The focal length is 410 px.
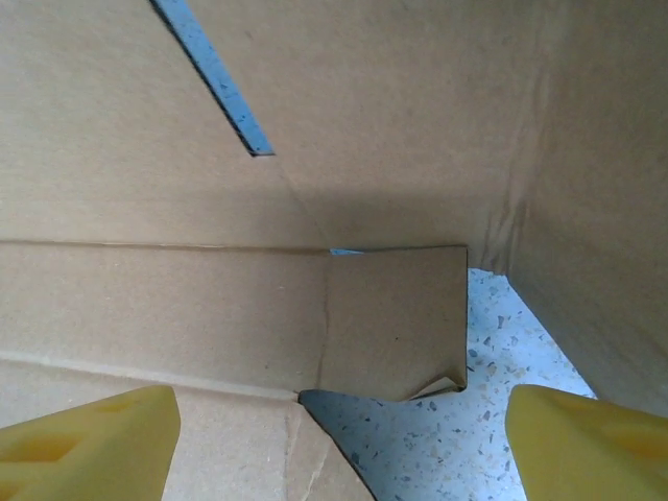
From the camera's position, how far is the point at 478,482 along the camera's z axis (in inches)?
5.57

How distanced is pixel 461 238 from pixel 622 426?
77 mm

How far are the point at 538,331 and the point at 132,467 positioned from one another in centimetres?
13.4

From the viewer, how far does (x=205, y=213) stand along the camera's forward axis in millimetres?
141

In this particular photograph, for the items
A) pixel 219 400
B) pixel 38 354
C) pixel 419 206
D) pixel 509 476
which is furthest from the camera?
pixel 38 354

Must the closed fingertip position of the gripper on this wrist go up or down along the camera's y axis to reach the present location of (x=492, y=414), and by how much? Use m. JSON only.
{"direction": "down", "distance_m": 0.023}

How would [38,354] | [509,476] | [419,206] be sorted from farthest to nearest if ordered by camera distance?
[38,354] > [509,476] > [419,206]

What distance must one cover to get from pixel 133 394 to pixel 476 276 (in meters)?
0.12

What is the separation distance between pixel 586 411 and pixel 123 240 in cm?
18.0

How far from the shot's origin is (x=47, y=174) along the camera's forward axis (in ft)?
0.41

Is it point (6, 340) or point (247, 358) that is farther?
point (6, 340)

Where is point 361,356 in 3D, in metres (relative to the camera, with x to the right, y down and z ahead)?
(0.010, 0.038, 0.153)

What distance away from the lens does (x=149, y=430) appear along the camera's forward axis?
0.08 metres

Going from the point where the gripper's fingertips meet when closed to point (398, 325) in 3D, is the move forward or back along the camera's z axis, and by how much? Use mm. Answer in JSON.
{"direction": "forward", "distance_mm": 56}

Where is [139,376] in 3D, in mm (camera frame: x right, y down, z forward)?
(-83, 52, 172)

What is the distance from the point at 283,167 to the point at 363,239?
51 mm

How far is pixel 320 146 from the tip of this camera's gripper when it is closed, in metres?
0.06

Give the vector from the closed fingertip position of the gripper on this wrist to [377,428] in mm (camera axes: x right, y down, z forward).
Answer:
(14, 30, 59)

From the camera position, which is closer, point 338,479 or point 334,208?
point 334,208

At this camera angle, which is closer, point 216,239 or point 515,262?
point 515,262

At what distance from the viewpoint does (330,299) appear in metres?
0.16

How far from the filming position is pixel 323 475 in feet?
0.49

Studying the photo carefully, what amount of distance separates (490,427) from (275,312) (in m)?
0.09

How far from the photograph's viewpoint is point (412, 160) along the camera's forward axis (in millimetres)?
96

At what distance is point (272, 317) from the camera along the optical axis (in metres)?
0.17

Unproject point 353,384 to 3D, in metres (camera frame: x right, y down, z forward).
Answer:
(0.007, 0.048, 0.152)

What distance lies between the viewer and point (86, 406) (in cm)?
8.0
